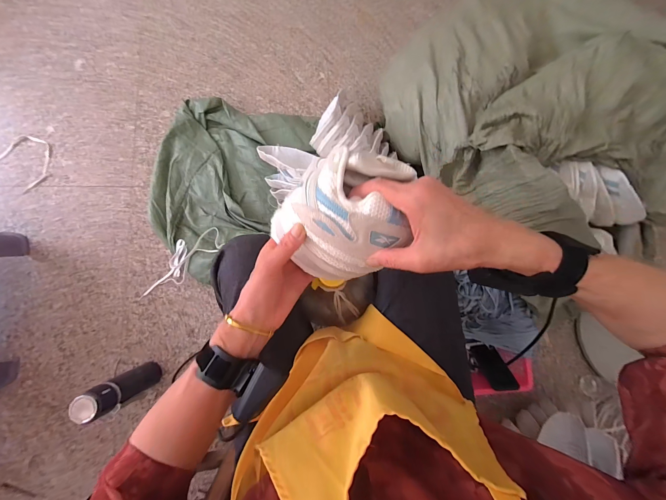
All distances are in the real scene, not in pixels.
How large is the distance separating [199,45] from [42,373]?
3.515 ft

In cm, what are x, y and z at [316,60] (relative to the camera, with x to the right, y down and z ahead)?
(-5.8, -65.2, 96.6)

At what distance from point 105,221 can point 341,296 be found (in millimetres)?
773

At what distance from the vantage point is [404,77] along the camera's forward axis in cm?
77.5

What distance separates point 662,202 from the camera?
73.1 centimetres

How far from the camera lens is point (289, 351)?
443mm

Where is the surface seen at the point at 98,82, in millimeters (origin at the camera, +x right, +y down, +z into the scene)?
(-731, -521, 873)

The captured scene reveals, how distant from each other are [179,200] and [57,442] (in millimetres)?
703

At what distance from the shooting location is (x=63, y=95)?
33.87 inches

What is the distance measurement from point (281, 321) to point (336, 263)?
0.330 ft

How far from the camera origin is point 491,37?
0.717 metres

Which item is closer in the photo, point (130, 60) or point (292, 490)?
point (292, 490)

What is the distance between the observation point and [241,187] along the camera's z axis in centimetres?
86.4

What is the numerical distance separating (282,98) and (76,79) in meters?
0.629

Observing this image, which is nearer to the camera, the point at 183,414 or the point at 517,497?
the point at 517,497

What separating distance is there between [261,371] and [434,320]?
0.260m

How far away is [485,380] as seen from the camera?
79.7 cm

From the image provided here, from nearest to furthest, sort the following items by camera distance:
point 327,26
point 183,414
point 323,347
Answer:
point 183,414 < point 323,347 < point 327,26

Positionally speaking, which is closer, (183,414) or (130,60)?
(183,414)

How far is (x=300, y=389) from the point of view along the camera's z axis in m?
0.381

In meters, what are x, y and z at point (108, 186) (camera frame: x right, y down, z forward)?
(-0.671, -0.190, 0.836)

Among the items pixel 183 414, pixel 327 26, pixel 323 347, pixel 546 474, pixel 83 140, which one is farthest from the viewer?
pixel 327 26

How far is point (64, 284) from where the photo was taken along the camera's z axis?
2.559ft
